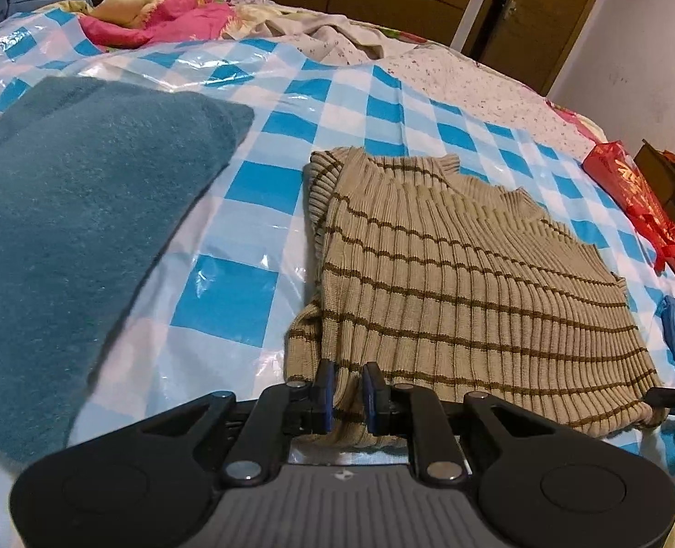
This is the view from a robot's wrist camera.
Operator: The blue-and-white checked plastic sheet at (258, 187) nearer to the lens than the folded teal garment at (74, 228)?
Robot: no
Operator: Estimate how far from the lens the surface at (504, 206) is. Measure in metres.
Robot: about 0.335 metres
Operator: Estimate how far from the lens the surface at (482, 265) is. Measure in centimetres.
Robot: about 22.4 centimetres
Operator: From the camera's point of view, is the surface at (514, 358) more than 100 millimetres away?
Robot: yes
